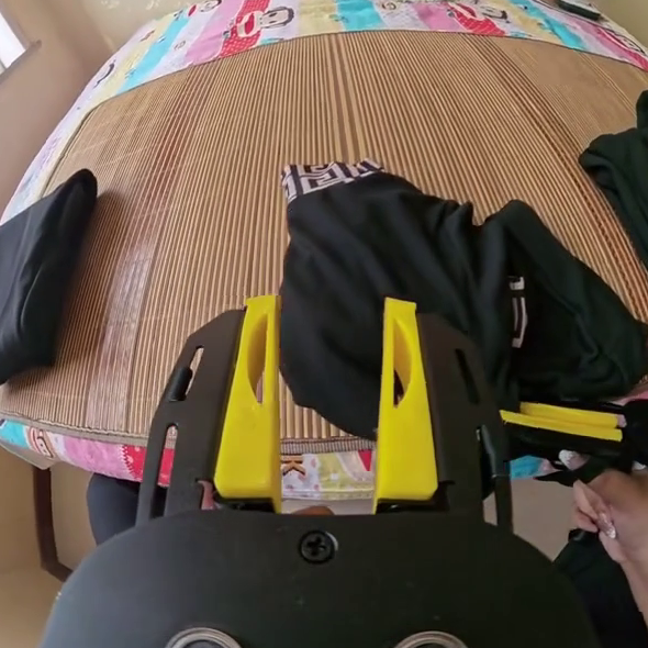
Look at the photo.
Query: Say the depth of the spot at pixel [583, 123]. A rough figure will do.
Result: That's 35 centimeters.
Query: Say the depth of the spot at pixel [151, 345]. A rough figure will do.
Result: That's 33 centimeters.
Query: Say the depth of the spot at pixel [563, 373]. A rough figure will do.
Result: That's 23 centimeters.
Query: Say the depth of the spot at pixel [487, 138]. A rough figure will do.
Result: That's 36 centimeters.
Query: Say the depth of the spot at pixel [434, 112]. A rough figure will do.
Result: That's 39 centimeters.
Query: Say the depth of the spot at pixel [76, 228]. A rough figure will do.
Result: That's 38 centimeters.
